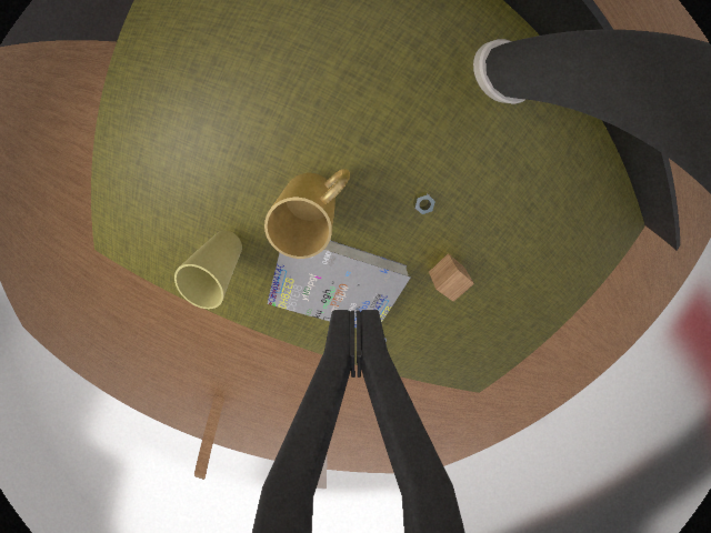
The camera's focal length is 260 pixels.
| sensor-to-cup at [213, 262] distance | 29.3 centimeters |
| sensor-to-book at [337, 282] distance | 38.7 centimeters |
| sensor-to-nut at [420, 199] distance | 33.3 centimeters |
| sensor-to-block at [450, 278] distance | 37.1 centimeters |
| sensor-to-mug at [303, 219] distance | 35.6 centimeters |
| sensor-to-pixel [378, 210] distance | 35.6 centimeters |
